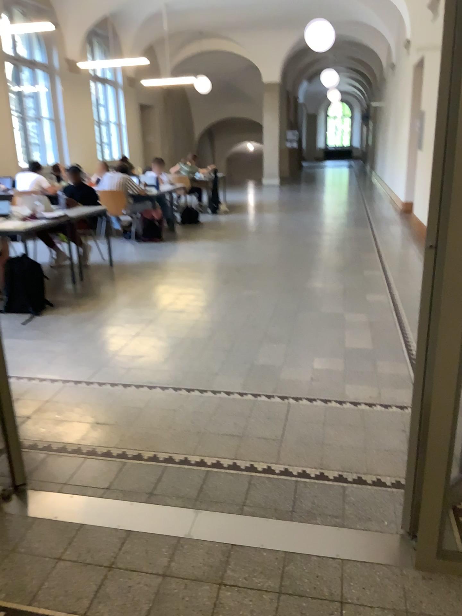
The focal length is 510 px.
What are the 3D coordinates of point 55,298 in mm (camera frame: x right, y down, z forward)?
(-1660, -27, 4875)

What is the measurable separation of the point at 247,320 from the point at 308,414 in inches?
60.8

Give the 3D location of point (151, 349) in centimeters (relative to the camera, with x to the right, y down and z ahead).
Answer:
(-58, 35, 379)

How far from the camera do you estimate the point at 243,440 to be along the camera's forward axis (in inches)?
103

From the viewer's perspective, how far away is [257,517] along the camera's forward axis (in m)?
2.04

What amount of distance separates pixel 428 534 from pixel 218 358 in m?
2.04

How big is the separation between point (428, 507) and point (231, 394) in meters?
1.53

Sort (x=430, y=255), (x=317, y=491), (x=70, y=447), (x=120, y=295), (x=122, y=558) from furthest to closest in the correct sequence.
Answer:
(x=120, y=295)
(x=70, y=447)
(x=317, y=491)
(x=122, y=558)
(x=430, y=255)

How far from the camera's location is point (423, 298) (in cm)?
161

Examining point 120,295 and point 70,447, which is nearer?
point 70,447

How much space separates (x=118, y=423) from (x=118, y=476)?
1.50 feet

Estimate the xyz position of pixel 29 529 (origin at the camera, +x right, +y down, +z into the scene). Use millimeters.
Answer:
(-798, 905, 2035)

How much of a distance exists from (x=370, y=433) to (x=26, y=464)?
1696 mm

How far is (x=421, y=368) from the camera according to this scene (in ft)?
5.64

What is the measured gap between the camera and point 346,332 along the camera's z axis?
3.98 m

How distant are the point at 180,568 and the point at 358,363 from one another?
2.02 metres

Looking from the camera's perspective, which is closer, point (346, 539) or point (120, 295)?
point (346, 539)

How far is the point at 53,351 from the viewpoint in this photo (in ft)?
12.4

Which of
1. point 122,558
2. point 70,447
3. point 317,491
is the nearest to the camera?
point 122,558

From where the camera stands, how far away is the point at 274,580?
1765 millimetres

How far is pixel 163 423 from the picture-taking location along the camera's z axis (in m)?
2.78

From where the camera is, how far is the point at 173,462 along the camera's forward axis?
2.43 metres
